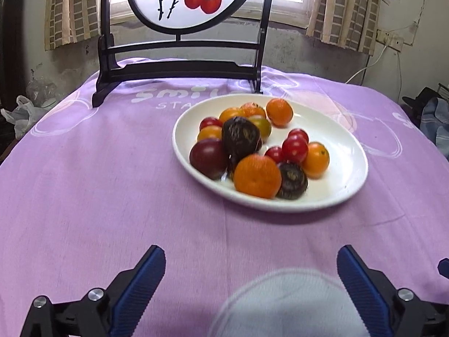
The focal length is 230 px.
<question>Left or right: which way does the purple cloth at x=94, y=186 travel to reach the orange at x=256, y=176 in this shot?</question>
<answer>right</answer>
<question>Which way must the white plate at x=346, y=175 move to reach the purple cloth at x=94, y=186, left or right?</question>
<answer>left</answer>
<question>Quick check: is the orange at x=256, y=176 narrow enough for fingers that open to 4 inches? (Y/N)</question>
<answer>Y</answer>
